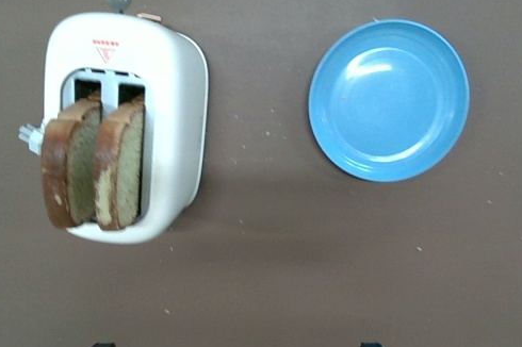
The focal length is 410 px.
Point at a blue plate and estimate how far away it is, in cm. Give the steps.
Position in the image: (388, 91)
Endpoints: (309, 100), (469, 100)
Size in pixels = 469 − 309 = 160 px
True size ≈ 19.8 cm
Depth = focal length × true size ÷ size in pixels = 410 × 19.8 ÷ 160 = 50.7 cm
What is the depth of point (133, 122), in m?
0.362
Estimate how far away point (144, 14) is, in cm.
47.4
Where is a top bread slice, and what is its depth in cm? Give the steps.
Position in the image: (68, 141)
Endpoints: (64, 227), (73, 104)
Size in pixels = √((73 − 64)² + (227 − 104)²) = 123 px
True size ≈ 10.7 cm
Depth = focal length × true size ÷ size in pixels = 410 × 10.7 ÷ 123 = 35.7 cm
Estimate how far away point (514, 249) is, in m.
0.587
